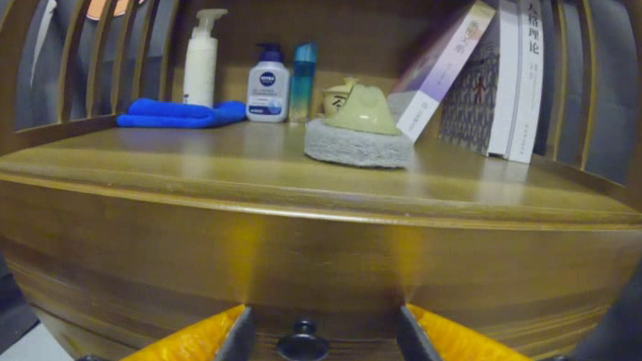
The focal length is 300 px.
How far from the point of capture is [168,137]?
24.7 centimetres

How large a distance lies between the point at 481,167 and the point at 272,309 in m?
0.21

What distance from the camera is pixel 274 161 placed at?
0.17m

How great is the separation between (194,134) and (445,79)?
0.27 metres

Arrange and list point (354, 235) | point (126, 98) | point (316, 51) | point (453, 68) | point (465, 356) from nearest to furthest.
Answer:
point (465, 356)
point (354, 235)
point (453, 68)
point (126, 98)
point (316, 51)

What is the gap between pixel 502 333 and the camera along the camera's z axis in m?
0.14

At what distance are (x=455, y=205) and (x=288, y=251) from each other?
0.258ft

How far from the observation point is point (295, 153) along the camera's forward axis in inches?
8.21

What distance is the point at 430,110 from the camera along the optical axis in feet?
1.00

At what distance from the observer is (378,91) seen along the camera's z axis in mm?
192

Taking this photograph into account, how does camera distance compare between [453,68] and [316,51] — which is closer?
[453,68]

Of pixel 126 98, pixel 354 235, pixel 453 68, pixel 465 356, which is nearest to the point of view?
pixel 465 356

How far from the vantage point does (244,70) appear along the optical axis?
439 mm

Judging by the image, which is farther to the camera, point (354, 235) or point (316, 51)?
point (316, 51)

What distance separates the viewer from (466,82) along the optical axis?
0.37m

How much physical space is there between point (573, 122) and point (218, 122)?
41.0 cm

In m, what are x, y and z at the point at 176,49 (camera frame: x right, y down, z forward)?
(-0.245, -0.256, 0.416)

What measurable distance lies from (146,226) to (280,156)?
0.10 meters

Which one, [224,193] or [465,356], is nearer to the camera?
[465,356]

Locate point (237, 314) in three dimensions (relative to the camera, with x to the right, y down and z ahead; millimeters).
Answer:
(-41, 73, 127)

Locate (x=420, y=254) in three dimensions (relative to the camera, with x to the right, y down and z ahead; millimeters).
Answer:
(45, 38, 125)

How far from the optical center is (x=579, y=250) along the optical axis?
0.12 meters

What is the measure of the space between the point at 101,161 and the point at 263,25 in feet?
1.26
